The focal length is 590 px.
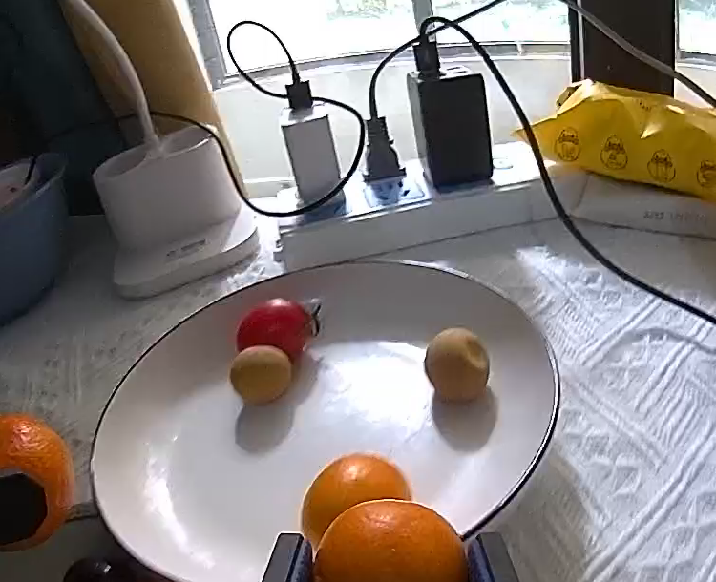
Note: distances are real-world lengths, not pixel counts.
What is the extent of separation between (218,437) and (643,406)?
17.4cm

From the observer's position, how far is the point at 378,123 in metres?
0.36

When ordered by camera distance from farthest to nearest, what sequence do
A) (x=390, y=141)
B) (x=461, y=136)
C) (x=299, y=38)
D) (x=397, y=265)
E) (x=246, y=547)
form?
1. (x=299, y=38)
2. (x=390, y=141)
3. (x=461, y=136)
4. (x=397, y=265)
5. (x=246, y=547)

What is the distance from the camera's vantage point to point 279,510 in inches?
7.69

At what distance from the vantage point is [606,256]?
0.30m

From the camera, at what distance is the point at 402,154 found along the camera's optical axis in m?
0.39

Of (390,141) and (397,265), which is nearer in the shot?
(397,265)

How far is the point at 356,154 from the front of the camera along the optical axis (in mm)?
340

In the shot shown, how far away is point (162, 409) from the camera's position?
242 millimetres

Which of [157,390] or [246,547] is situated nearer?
[246,547]

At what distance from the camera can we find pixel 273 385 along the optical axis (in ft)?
0.78

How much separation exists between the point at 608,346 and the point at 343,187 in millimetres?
175

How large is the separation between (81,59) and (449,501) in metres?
0.41

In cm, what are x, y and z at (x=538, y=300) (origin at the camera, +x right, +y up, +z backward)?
(8.8, -0.3, -27.7)

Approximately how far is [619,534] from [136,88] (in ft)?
1.22

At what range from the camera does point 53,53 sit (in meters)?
0.39

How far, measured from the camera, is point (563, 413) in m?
0.22

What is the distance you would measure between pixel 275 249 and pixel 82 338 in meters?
0.13

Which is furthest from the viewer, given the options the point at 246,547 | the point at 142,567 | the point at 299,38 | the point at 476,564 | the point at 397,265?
the point at 299,38

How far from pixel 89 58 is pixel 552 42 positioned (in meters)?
1.69

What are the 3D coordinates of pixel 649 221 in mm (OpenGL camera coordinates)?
(165, 45, -306)

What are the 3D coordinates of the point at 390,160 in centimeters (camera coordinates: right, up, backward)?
(2.0, 8.3, -36.8)

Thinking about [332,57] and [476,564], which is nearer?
[476,564]
